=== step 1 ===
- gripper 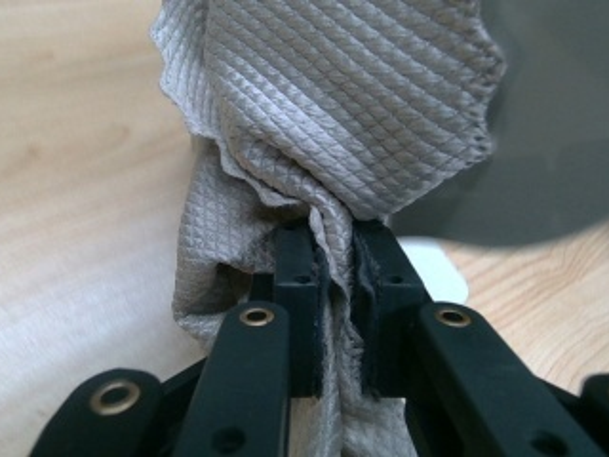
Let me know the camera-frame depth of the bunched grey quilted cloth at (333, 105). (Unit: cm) 9.3 cm
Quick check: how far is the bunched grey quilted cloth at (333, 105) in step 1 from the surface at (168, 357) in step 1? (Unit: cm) 11.6 cm
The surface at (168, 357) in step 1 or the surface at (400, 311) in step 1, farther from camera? the surface at (168, 357) in step 1
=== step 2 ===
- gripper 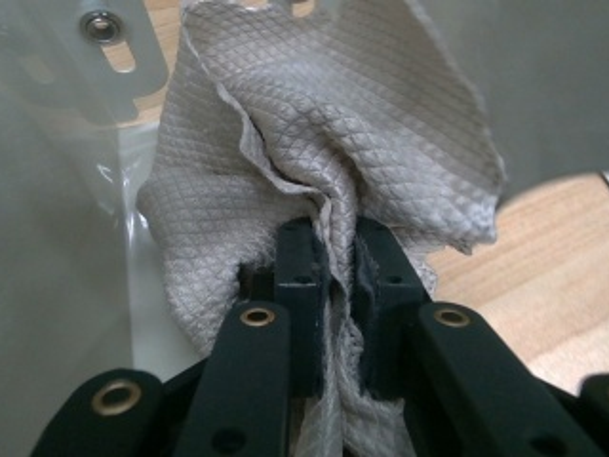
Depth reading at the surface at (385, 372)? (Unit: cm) 7.9 cm
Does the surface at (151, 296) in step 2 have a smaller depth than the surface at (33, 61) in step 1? yes
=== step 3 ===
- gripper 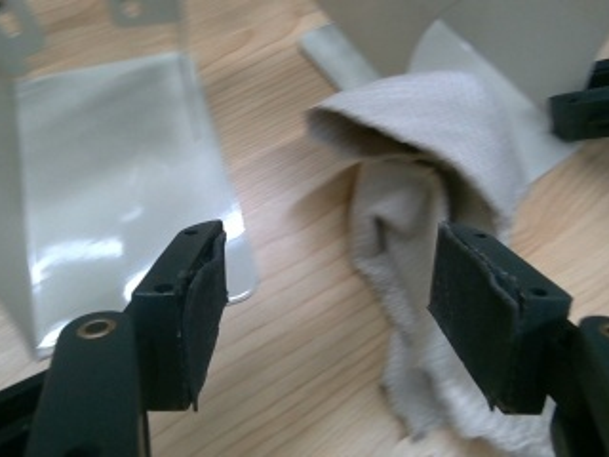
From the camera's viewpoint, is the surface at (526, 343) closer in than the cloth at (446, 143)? yes
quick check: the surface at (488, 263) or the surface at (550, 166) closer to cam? the surface at (488, 263)
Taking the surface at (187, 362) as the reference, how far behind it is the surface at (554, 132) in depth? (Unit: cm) 14.8 cm
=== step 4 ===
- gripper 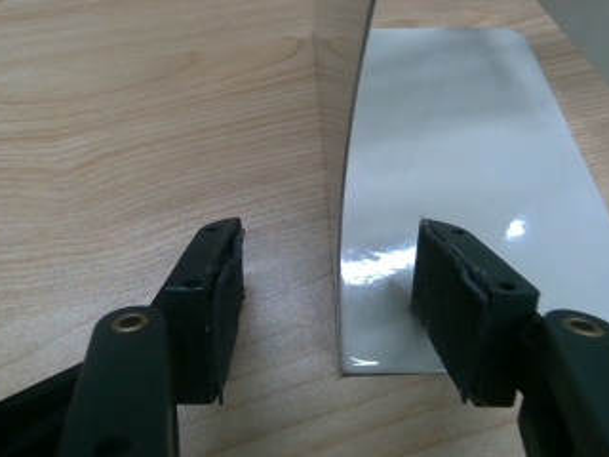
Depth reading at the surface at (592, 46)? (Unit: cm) 15.3 cm
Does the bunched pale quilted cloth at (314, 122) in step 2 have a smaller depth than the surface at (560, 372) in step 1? yes
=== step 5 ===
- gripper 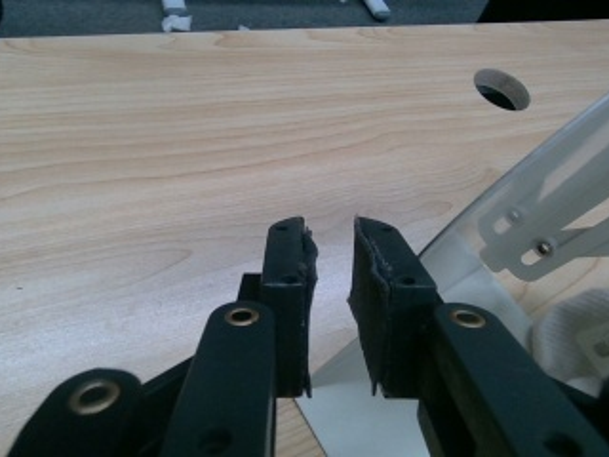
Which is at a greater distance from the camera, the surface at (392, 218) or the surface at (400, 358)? the surface at (392, 218)
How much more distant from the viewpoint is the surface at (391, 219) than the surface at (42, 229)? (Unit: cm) 5.2 cm
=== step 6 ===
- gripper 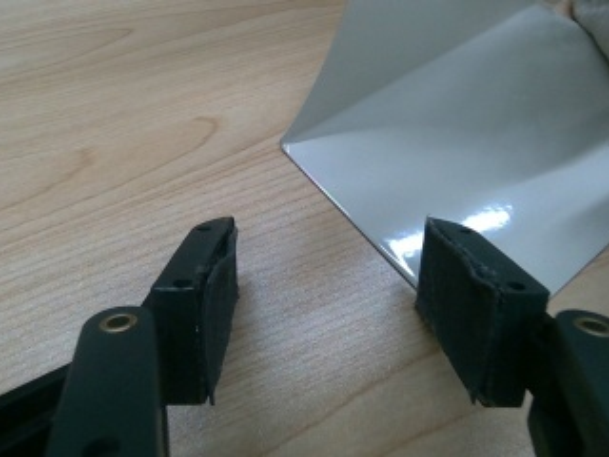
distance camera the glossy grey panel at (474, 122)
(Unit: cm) 14.3 cm
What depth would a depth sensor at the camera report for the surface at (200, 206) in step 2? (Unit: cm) 9.5 cm
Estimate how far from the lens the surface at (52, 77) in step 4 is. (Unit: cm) 14.8 cm
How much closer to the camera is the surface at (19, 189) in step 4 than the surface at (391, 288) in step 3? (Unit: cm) 5.0 cm
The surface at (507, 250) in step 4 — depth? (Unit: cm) 12.1 cm
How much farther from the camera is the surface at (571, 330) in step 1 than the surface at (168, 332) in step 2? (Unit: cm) 10.9 cm
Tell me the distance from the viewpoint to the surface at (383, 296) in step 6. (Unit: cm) 11.0 cm
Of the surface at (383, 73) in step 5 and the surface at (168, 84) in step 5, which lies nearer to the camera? the surface at (168, 84) in step 5
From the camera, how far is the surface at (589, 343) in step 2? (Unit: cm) 11.9 cm
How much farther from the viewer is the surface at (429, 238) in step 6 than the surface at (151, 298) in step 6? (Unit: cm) 2.2 cm
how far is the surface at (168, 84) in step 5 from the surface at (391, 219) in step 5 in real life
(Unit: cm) 16.6 cm
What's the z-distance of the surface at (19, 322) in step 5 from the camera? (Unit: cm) 17.3 cm
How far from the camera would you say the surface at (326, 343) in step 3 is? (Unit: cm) 16.0 cm
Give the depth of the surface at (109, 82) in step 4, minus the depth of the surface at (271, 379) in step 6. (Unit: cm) 5.1 cm
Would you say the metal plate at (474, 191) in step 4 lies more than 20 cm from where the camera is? no
